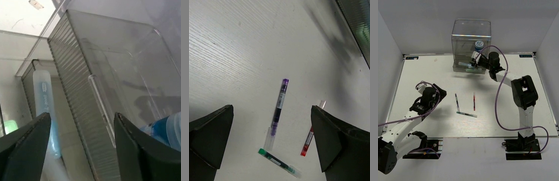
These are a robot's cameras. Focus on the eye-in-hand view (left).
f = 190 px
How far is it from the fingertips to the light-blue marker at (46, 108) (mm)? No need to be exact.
107 millimeters.
